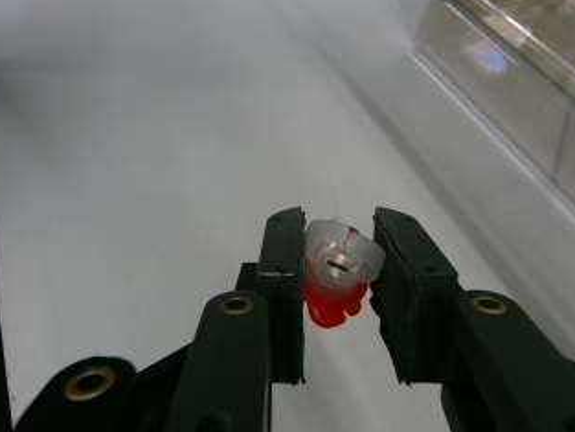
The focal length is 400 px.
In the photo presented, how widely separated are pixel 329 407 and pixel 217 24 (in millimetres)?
264

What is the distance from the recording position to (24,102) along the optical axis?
26.0cm

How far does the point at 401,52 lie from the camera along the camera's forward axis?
26.7 centimetres

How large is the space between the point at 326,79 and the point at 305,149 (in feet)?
0.196

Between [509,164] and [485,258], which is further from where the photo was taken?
[509,164]

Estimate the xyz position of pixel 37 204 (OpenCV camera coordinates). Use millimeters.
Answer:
(-133, -6, 218)

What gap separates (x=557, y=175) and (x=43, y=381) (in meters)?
0.262

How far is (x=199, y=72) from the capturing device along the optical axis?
26.7 centimetres

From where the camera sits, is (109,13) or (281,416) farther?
(109,13)

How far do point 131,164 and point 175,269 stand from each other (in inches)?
2.89

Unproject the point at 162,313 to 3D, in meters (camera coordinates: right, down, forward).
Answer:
(-0.056, 0.044, 0.183)

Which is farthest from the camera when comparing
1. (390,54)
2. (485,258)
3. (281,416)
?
(390,54)

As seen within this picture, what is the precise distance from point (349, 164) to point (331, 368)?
0.108 m

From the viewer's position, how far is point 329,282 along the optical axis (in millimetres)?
86

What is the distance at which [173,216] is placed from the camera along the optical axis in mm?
209

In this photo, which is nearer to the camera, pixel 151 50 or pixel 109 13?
pixel 151 50

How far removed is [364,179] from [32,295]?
6.79 inches

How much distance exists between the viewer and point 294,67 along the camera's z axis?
0.869ft

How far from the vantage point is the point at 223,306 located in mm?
70

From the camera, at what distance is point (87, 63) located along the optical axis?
10.90 inches

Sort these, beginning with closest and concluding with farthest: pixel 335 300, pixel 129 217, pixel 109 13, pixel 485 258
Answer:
pixel 335 300 < pixel 485 258 < pixel 129 217 < pixel 109 13

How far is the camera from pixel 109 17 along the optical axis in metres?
0.305

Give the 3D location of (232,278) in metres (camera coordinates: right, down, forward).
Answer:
(-0.026, 0.029, 0.190)
